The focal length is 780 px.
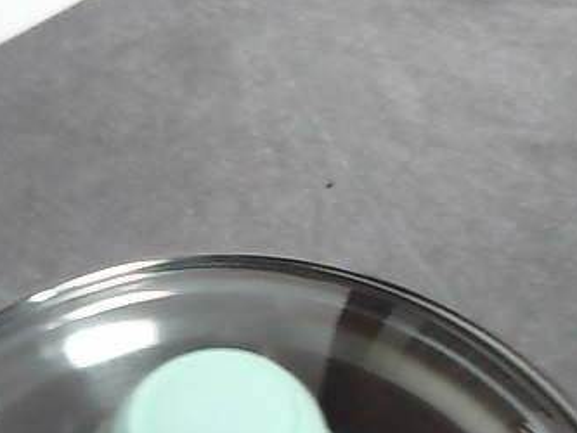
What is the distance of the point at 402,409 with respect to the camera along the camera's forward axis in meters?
0.180

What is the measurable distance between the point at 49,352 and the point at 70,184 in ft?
0.928

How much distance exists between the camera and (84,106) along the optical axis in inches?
20.29

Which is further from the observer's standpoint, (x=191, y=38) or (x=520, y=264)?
(x=191, y=38)

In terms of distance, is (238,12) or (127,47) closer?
(127,47)

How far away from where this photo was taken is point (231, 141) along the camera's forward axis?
1.607 feet

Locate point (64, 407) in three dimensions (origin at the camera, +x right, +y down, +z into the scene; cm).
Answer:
(-5.2, 4.5, 17.9)

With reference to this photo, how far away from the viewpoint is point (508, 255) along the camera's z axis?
41.8 centimetres

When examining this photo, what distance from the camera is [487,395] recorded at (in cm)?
17.3

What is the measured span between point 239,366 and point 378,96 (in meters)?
0.439

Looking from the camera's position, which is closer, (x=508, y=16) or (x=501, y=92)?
(x=501, y=92)

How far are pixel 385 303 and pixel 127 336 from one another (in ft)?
0.208

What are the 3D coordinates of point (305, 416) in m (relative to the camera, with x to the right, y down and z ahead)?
(0.002, 0.028, 0.108)

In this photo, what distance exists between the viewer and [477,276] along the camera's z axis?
1.330 ft

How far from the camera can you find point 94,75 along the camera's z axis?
0.546 meters

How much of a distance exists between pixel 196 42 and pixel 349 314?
1.426ft

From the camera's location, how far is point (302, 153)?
482 millimetres
